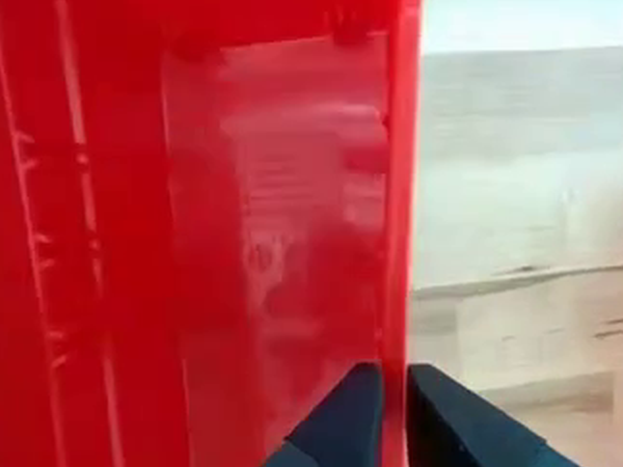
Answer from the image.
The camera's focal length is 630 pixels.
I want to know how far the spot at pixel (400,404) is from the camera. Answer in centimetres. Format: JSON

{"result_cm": 8.6}

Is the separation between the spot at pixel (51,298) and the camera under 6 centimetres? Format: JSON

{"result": false}

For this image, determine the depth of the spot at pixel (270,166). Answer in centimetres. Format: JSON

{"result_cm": 18.8}

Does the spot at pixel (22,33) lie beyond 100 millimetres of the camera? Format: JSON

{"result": true}

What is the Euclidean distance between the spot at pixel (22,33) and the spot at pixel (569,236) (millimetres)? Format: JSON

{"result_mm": 186}

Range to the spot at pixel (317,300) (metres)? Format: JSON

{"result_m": 0.189}

